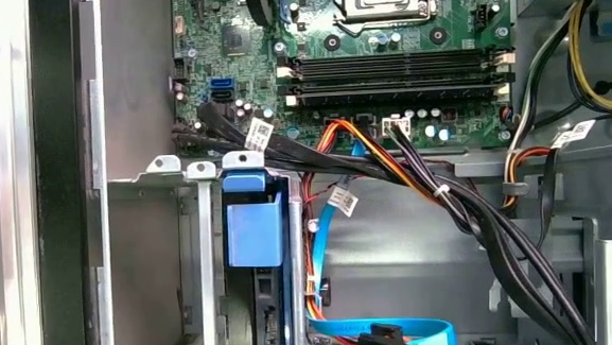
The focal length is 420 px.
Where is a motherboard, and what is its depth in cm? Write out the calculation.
Pixel: (301, 35)
Edge pixels: (174, 45), (510, 45)
Span in pixels = 510 - 174 = 336 px
Real span: about 24.4 cm
Distance from the camera = focal length * real span / span in pixels = 420 * 24.4 / 336 = 30.5 cm
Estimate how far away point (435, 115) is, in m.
0.291
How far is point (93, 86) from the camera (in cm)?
17.0
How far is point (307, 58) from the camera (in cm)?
30.9
